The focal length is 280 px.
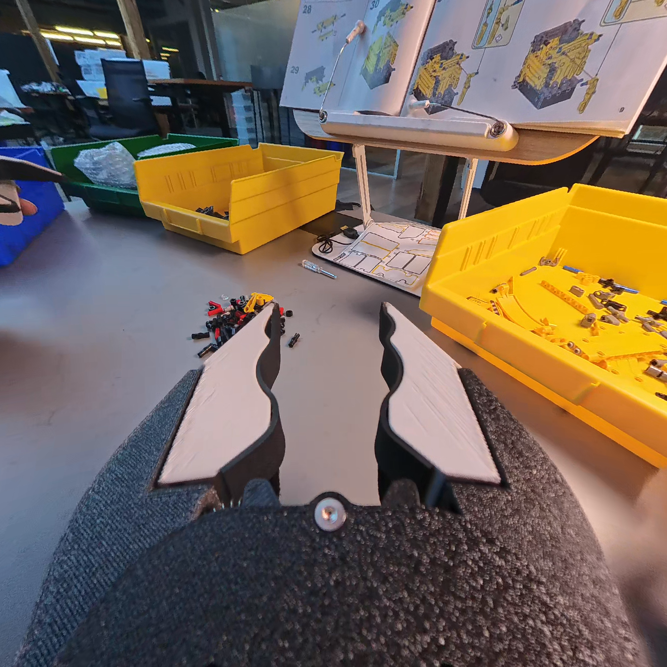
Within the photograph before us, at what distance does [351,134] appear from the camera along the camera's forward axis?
323mm

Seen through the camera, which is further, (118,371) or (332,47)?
(332,47)

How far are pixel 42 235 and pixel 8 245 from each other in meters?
0.097

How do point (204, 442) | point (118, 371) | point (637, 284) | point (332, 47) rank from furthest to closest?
point (637, 284)
point (332, 47)
point (118, 371)
point (204, 442)

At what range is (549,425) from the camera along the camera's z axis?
8.18 inches

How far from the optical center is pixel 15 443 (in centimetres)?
19.0

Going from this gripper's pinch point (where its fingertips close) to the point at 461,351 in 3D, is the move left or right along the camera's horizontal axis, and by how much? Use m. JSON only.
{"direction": "right", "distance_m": 0.123}

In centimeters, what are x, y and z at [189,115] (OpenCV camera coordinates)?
(-239.2, -362.2, 464.9)

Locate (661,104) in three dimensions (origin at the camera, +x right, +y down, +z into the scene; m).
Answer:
(1.261, -0.881, 1.075)

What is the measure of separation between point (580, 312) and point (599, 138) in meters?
1.958

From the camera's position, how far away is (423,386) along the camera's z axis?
0.280 ft

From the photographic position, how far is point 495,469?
6.3cm

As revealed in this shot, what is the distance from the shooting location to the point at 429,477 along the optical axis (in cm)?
6.4

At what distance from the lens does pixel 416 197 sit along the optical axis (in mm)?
3102

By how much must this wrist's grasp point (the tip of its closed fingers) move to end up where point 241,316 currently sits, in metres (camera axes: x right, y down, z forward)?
(-0.095, -0.003, 0.137)

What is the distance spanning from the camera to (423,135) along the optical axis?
0.273m

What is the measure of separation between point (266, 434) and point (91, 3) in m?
8.273

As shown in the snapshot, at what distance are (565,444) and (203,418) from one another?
23.9cm

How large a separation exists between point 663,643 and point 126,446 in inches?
9.16

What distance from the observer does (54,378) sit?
0.768 feet

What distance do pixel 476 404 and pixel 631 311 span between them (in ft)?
1.246

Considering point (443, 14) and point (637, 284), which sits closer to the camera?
point (443, 14)

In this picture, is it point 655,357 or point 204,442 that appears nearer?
point 204,442

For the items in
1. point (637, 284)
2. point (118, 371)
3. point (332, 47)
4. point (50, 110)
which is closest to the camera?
point (118, 371)

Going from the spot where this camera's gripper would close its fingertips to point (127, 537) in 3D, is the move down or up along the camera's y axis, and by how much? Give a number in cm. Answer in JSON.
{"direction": "down", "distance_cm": 5.2}

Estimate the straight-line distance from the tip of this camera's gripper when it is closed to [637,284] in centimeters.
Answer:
42.3

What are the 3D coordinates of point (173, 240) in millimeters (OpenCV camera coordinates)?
(-261, -152, 457)
